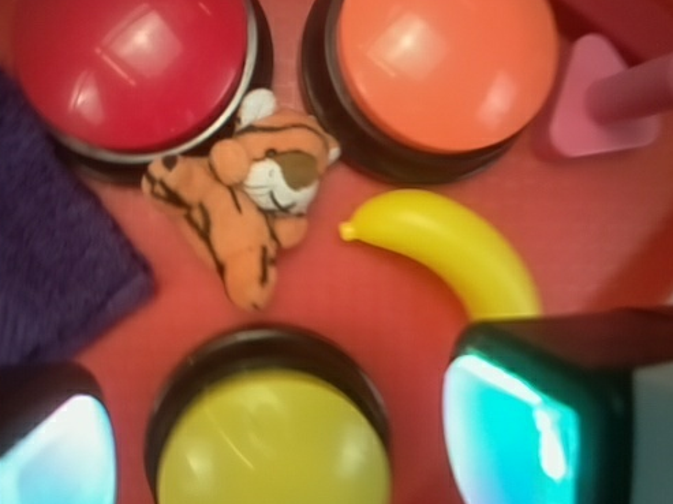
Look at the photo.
Could you estimate how far the point at (138, 40) is from the camera? Measure in centimetres. Round it. Number only.
12

From where the camera stands, is the point at (74, 133) or the point at (378, 127) closer?
point at (74, 133)

Find the depth of the point at (314, 45). Measure in centimetres. Round it. Number only.
14

What's the distance between the point at (324, 43) and the point at (145, 241)? Measure in centimetres. Round it. Number only.
9

Work out how far the point at (324, 43) is from the camera's viewpoint. Measure in centimetres. Round it. Number only.
14

Based on this photo, what's the distance between the point at (138, 40) and the point at (314, 45)? Measure in centimetres. Round it. Number only.
6

Guess how far the point at (145, 241) is from the lens. Measure in centimetres. Round it. Number only.
15

